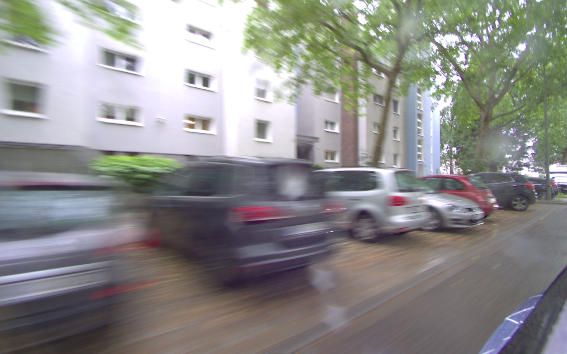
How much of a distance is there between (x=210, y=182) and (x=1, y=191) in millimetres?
2236

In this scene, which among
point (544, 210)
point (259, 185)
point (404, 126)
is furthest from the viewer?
point (404, 126)

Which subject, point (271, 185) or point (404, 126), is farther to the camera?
point (404, 126)

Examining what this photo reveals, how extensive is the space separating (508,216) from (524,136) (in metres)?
48.3

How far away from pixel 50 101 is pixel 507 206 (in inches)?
836

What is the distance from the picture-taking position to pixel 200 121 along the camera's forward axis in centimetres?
2229

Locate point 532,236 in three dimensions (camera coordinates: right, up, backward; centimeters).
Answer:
(627, -149, -728)

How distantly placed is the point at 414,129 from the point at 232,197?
3220 centimetres

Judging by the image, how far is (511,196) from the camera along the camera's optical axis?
41.6 feet

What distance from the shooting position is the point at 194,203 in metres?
4.20

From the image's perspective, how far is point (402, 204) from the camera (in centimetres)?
609

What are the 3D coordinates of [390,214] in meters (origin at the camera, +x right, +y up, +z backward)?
(2.30, -0.81, -6.07)

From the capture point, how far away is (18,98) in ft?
40.4

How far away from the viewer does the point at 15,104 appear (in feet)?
47.4

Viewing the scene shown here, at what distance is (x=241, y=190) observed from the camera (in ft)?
11.4

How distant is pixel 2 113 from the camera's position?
11.6 m

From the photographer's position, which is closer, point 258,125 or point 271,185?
point 271,185

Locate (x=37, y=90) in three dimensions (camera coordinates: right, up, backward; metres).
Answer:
(-10.53, 3.49, -12.72)

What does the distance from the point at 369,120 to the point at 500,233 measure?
68.7 ft

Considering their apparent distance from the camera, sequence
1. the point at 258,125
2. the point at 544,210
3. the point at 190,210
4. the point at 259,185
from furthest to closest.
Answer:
the point at 258,125 > the point at 544,210 > the point at 190,210 > the point at 259,185

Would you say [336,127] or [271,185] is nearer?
[271,185]

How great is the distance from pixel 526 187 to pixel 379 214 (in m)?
10.6

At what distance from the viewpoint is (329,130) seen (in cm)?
2693
